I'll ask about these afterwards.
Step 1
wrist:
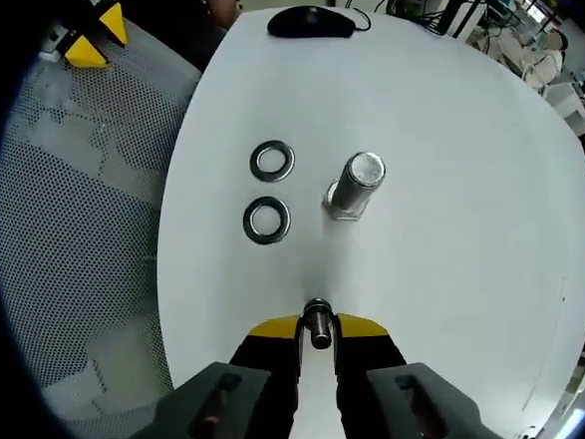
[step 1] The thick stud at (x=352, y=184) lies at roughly 92 mm from the camera.
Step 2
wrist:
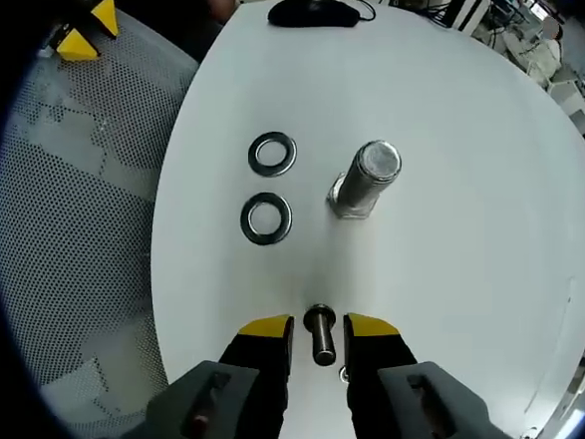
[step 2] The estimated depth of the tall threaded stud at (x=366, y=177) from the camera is 76 mm.
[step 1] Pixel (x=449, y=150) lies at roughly 153 mm from the camera.
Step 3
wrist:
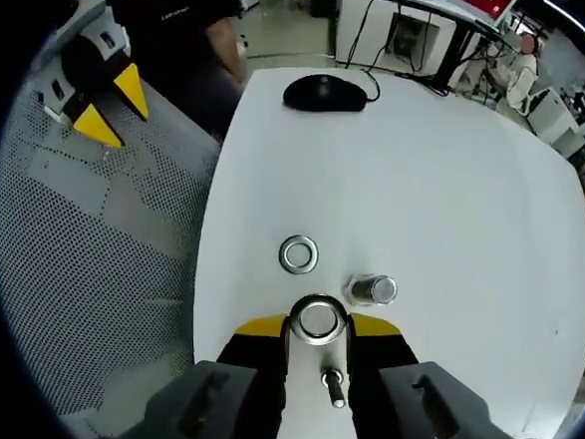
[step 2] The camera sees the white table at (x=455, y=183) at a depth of 132 mm.
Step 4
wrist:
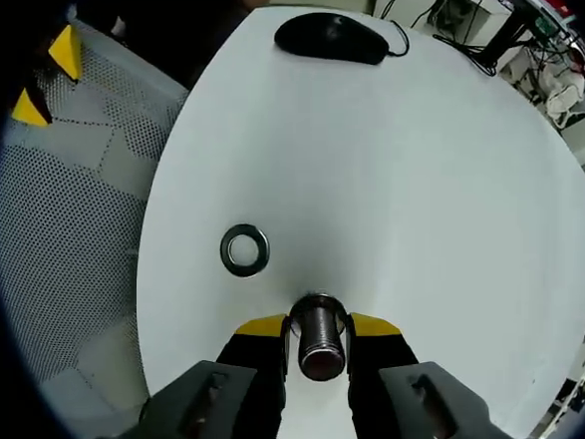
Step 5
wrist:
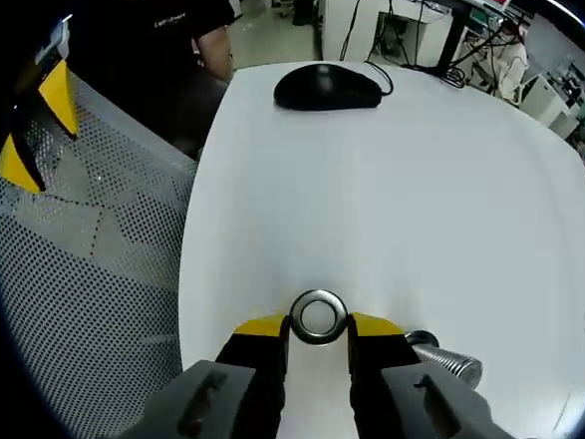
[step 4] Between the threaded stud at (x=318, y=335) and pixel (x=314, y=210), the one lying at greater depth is pixel (x=314, y=210).
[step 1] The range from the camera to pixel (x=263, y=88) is 179 mm.
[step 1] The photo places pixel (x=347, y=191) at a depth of 103 mm.
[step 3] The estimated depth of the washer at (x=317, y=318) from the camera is 122 mm.
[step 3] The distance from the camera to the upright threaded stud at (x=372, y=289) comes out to 115 mm.
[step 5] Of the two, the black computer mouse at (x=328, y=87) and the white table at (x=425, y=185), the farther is the black computer mouse.
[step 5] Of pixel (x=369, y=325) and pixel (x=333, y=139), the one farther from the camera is pixel (x=333, y=139).
